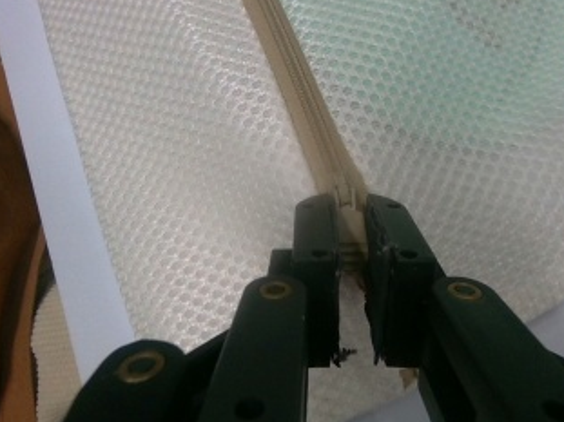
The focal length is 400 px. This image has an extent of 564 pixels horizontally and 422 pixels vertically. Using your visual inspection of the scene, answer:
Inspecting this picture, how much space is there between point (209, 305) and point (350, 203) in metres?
0.053

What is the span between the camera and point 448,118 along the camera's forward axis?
0.452 feet

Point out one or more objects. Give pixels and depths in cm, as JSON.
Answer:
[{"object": "zipper tape", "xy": [296, 76], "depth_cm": 14.5}]

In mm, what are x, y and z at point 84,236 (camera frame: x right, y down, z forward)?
(-71, 9, 148)

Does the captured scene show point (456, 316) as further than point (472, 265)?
No

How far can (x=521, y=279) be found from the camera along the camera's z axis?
12.4cm

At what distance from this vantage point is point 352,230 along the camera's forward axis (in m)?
0.100

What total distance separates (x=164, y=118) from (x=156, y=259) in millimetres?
54

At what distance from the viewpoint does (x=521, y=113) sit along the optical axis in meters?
0.136

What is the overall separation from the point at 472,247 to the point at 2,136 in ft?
0.849

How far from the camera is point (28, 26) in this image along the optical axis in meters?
0.172

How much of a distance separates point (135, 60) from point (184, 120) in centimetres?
3.4

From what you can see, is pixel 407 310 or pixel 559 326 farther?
pixel 559 326

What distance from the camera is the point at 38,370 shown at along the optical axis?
0.199 meters

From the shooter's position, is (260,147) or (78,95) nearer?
(260,147)

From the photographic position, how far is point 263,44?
6.03 inches

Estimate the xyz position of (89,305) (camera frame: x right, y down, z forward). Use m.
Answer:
(-0.067, 0.033, 0.142)

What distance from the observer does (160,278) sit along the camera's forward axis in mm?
137
